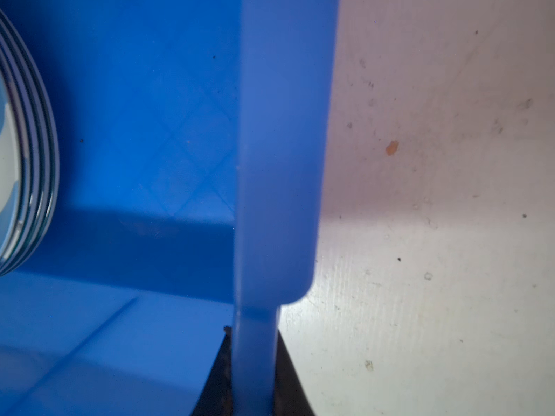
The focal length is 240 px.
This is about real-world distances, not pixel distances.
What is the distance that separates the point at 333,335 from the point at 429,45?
0.17 meters

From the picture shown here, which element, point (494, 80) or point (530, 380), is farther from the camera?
point (530, 380)

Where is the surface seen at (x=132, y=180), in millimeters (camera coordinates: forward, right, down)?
(146, -96, -17)

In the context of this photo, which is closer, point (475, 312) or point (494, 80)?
point (494, 80)

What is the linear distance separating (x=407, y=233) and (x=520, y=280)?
66 mm

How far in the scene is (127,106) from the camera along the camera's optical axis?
0.14 metres

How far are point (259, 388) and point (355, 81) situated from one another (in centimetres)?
14.3

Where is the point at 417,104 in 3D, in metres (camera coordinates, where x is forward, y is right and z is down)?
(0.138, 0.076, -0.053)

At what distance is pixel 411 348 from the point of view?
165 millimetres

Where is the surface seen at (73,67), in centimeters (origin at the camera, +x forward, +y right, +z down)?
(13.6, -13.0, -8.4)

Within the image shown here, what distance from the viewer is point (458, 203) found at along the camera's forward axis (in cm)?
14.6

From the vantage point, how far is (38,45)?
0.14 metres

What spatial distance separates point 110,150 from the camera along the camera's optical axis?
5.66 inches

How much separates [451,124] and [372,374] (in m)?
0.16

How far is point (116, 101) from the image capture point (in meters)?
0.14

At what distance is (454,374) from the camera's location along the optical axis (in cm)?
16.6

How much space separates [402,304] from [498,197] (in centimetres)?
7.8

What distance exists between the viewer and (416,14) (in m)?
0.13

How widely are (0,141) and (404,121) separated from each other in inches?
8.75

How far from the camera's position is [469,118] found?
137mm
